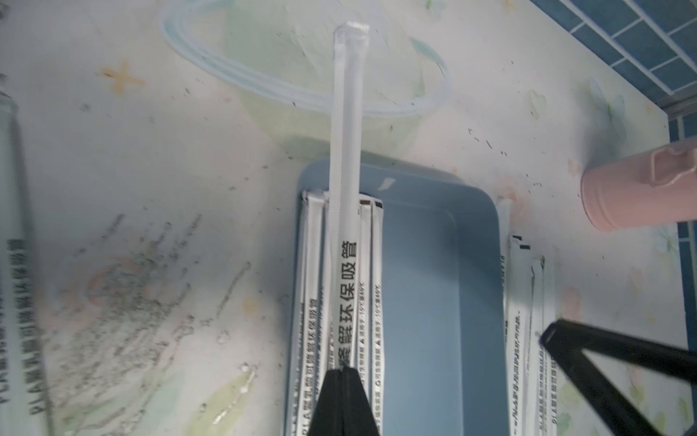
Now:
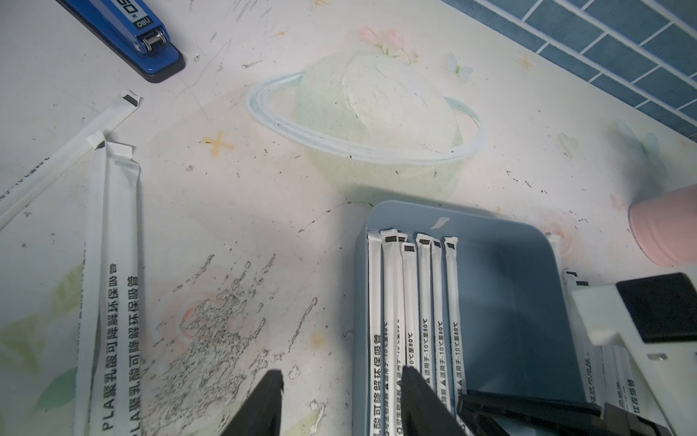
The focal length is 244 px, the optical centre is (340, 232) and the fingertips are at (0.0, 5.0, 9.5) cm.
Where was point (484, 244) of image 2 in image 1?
[432, 207]
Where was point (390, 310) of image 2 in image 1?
[327, 274]
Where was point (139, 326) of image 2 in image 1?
[32, 295]
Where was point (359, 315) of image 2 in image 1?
[297, 279]
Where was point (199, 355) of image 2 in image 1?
[112, 323]
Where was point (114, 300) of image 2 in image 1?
out of view
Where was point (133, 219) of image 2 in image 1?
[9, 170]
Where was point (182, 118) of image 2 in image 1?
[70, 40]
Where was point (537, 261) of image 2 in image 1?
[482, 226]
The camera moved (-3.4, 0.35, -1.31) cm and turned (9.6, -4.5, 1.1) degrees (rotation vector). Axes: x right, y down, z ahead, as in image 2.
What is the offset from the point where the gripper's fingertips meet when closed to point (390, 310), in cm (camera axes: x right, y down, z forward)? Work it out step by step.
In image 1: (327, 274)
Lens distortion: small
Corrected for the turn = (327, 274) rotated by (-9.6, 4.5, -1.1) degrees = (347, 318)
Shift in x = 347 - 390 = -43 px
Pixels from centre = 347 - 340 = 7 px
Depth = (focal length * move right - pixels from centre * move ahead) / shift = (244 * (-3.4) - 7 * (-1.31)) / (-43) = (-829.6 - (-9.17)) / (-43) = -820.43 / (-43) = 19.1 cm
Right of the camera ≈ 3.9 cm
Down from the camera ≈ 5.7 cm
From the fingertips = (right, down, depth) - fingertips = (3.9, 5.7, 19.1) - (0.0, 5.0, 9.5) = (3.9, 0.7, 9.6) cm
Between the fingers? no
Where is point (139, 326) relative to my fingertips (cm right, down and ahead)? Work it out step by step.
In image 1: (32, 295)
Lens distortion: small
Corrected for the turn = (32, 295) rotated by (-9.6, 4.5, -1.1) degrees = (63, 339)
Shift in x = 63 - 139 = -76 px
Pixels from centre = 63 - 340 = -277 px
Depth = (focal length * move right - pixels from centre * move ahead) / shift = (244 * (-3.4) - (-277) * (-1.31)) / (-76) = (-829.6 - 362.87) / (-76) = -1192.47 / (-76) = 15.7 cm
Right of the camera ≈ -12.9 cm
Down from the camera ≈ 5.6 cm
From the fingertips = (right, down, depth) - fingertips = (-12.9, 5.6, 15.7) - (0.0, 5.0, 9.5) = (-12.9, 0.6, 6.2) cm
Between the fingers? no
